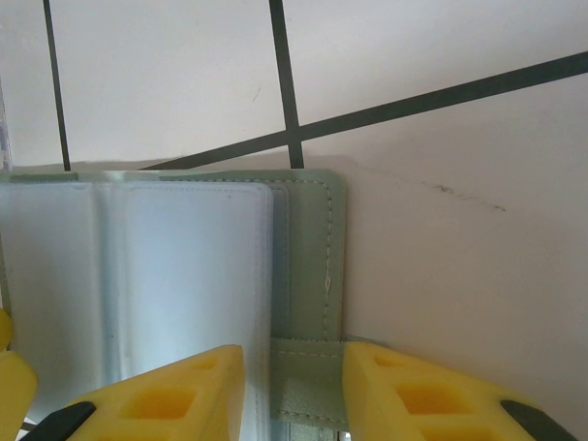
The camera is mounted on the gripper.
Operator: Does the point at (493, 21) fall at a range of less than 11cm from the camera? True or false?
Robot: True.
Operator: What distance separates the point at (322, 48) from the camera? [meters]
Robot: 0.096
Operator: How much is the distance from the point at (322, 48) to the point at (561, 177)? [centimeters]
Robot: 6.1
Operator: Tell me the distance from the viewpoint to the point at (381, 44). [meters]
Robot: 0.090
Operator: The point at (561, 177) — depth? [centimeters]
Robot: 7.5
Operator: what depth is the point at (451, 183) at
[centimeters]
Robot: 8.4
